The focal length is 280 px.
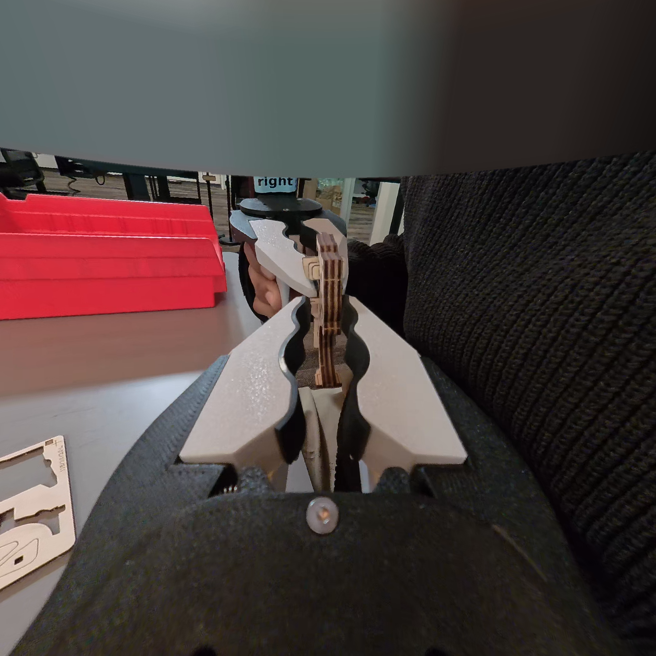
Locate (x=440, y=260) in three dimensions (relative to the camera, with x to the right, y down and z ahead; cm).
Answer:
(8.9, -5.3, 21.7)

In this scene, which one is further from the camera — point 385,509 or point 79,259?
point 79,259

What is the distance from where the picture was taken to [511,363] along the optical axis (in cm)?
14.9

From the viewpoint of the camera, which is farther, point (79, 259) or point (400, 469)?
point (79, 259)

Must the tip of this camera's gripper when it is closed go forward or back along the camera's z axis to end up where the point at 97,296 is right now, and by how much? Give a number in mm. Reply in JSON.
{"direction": "forward", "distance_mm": 181}

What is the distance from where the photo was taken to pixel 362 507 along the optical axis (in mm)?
52

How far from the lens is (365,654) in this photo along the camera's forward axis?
0.037 meters

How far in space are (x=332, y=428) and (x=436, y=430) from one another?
0.193 m

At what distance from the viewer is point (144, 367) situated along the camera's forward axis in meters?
0.283

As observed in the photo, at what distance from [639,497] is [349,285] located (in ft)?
0.938

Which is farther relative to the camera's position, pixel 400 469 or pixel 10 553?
pixel 10 553

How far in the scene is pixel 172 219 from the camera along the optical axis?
48.3cm

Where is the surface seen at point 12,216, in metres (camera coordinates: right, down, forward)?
(-0.468, -0.165, 0.408)

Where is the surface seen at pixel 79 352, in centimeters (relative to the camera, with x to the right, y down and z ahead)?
(-26.2, 2.6, 29.0)

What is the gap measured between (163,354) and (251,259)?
0.540ft

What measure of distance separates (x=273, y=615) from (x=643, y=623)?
0.171 m

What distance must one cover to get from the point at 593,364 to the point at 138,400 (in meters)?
0.315

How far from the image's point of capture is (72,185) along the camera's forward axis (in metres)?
4.027

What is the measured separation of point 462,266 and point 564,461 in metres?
0.124

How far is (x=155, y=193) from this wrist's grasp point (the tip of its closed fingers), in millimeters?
2941

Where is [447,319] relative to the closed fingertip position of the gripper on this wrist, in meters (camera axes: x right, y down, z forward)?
(0.087, 0.008, 0.047)

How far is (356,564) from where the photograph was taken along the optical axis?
0.146 feet

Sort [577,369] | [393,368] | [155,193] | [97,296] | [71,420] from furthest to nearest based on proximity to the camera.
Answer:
[155,193]
[97,296]
[71,420]
[577,369]
[393,368]

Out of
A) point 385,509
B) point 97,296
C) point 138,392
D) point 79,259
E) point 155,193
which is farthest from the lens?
point 155,193

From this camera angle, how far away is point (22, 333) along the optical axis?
0.304 m

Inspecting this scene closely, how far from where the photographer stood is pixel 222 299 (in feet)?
1.398

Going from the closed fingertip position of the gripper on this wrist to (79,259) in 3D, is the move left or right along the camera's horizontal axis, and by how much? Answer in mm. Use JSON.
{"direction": "left", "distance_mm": 273}
